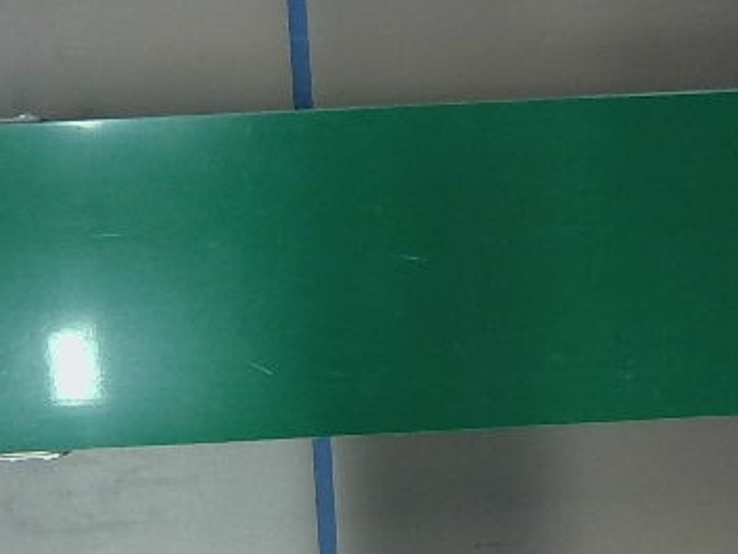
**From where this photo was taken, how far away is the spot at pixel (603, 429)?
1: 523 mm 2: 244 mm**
1

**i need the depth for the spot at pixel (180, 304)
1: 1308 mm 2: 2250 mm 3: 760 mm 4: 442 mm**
4

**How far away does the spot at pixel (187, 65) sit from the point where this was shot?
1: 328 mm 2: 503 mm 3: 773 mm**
2

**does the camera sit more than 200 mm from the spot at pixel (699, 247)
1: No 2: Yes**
2

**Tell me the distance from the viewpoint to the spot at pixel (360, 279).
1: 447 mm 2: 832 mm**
1

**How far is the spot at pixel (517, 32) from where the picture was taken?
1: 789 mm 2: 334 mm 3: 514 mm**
3

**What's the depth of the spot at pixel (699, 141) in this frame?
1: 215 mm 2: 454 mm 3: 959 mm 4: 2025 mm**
2

